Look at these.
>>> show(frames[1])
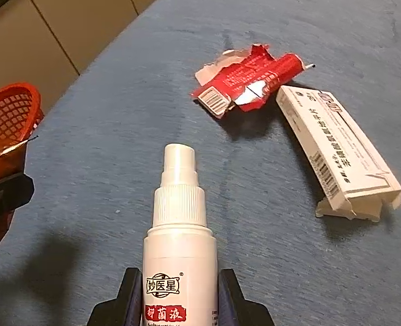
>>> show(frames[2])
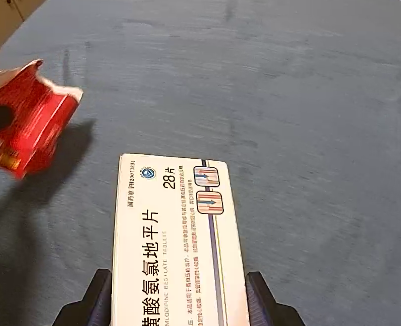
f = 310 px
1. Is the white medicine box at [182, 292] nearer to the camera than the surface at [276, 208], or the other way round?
The white medicine box at [182, 292] sits closer.
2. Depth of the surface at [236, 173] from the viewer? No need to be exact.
Its depth is about 234 millimetres.
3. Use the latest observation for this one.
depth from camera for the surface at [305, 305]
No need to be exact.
The depth is 178 millimetres.
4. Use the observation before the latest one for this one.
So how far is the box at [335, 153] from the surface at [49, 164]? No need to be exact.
Just about 244 millimetres.
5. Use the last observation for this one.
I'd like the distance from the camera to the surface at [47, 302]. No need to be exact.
I'd say 184 millimetres.
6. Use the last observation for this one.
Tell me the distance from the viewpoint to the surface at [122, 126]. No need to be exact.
Depth: 267 millimetres.
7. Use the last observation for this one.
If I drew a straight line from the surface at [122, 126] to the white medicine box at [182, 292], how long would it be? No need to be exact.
Somewhere around 195 millimetres.
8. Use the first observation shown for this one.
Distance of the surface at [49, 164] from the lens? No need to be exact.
It's roughly 267 millimetres from the lens.
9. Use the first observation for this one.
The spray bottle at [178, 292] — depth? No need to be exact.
Around 97 millimetres.
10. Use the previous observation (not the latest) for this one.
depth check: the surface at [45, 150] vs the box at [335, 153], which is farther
The surface at [45, 150], by depth.
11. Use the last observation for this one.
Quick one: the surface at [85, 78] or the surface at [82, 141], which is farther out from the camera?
Probably the surface at [85, 78].
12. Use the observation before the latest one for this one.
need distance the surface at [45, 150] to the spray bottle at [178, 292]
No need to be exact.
The distance is about 240 millimetres.
